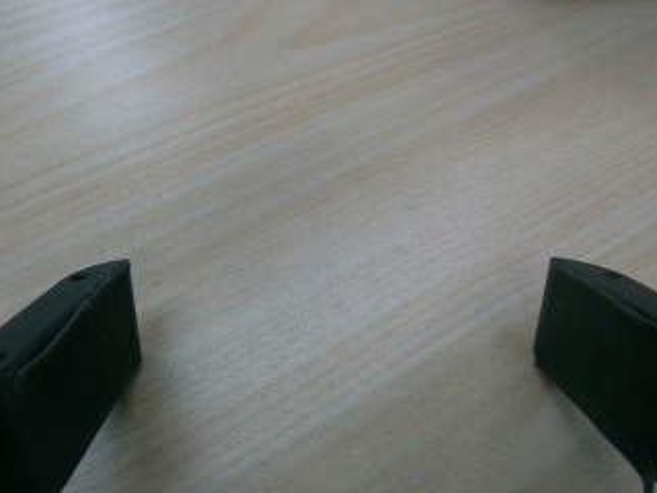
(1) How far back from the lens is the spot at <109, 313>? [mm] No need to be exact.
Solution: 75
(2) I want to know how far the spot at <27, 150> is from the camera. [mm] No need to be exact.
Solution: 121
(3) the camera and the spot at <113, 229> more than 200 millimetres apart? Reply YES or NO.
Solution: NO
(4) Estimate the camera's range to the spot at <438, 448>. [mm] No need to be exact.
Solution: 92
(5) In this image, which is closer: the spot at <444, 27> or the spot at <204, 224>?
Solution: spot at <204, 224>
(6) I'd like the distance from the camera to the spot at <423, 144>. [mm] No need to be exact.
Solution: 130
